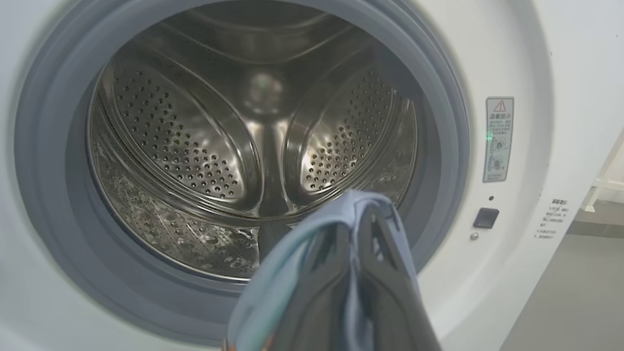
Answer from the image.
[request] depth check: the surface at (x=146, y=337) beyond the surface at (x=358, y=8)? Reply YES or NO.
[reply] YES
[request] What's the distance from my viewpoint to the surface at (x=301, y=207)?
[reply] 0.693 m
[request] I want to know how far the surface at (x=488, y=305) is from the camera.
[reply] 0.363 m
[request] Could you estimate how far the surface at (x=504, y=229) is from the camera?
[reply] 0.338 m
